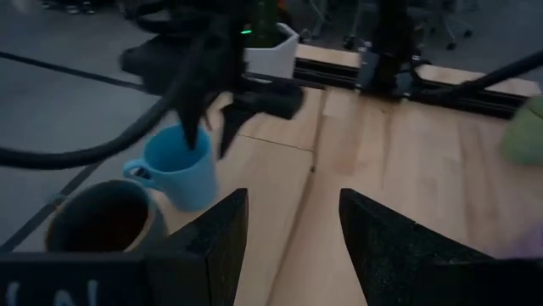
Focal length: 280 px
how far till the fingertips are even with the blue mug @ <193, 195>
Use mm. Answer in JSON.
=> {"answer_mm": 226}
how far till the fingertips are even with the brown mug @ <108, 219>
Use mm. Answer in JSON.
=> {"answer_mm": 163}
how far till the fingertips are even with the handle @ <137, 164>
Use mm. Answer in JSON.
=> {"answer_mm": 218}
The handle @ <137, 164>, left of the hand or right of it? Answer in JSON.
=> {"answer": "left"}
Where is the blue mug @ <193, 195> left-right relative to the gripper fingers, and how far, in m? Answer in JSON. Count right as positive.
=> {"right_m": -0.117}
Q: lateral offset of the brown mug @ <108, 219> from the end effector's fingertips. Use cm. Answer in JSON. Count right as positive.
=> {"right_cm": -19.4}
